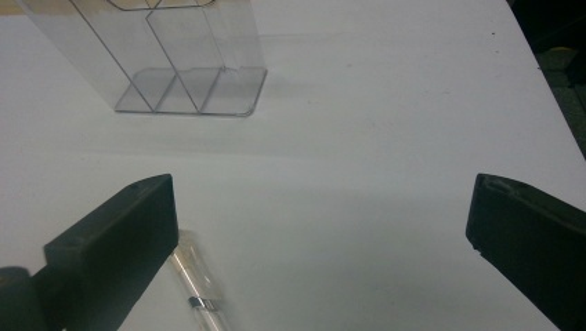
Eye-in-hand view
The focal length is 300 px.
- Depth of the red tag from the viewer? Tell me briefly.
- No red tag in view, so I can't say.
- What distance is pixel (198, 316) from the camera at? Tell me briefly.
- The estimated depth of pixel (198, 316) from the camera is 0.151m.
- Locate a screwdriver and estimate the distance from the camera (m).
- I can't answer that: there isn't a screwdriver in the photo.
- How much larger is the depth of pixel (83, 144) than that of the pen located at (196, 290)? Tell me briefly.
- From the camera, pixel (83, 144) is more distant than the pen located at (196, 290) by 0.082m.
